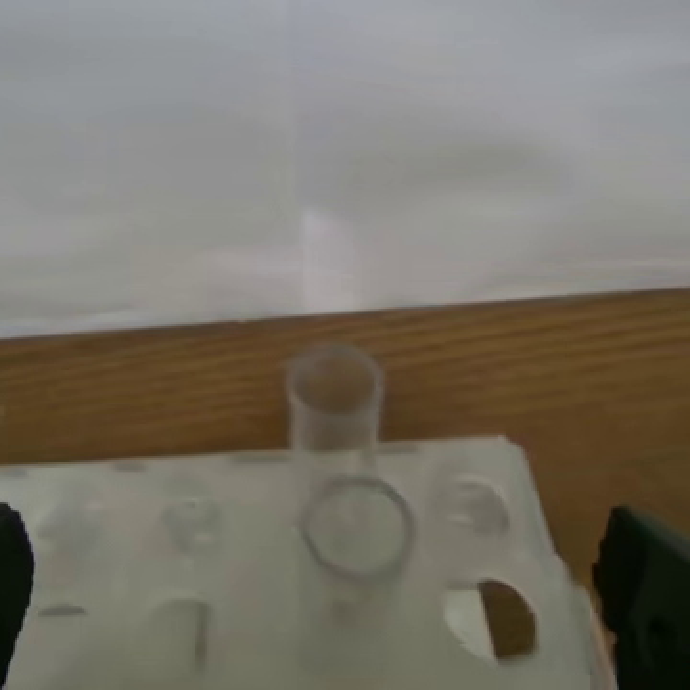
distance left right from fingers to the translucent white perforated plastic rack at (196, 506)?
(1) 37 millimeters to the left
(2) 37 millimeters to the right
(1)
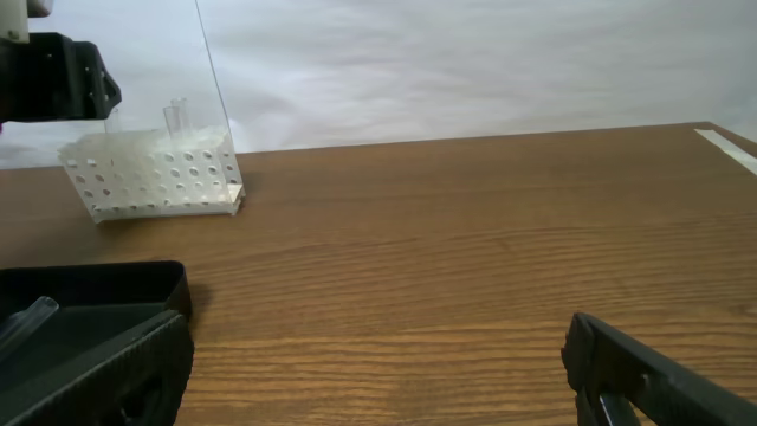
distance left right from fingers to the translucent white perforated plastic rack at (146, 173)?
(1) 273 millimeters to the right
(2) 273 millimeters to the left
(2)
